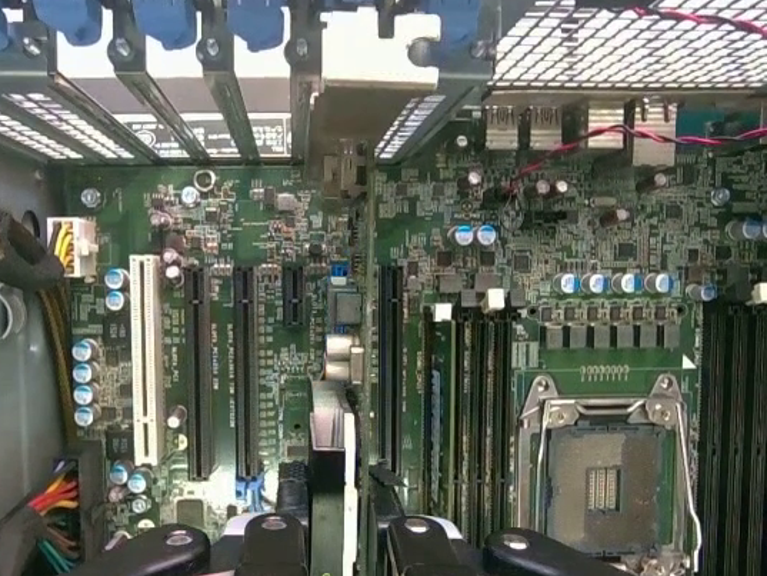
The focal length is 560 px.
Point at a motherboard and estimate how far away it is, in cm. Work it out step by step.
Location: (504, 326)
Edge pixels: (76, 402), (712, 357)
Span in pixels = √((712 − 76)² + (402 − 357)²) = 638 px
Actual span ≈ 27.4 cm
Depth = focal length × actual span ÷ span in pixels = 560 × 27.4 ÷ 638 = 24.1 cm
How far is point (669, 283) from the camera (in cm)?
23.6
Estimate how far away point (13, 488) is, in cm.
20.3
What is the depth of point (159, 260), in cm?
23.4
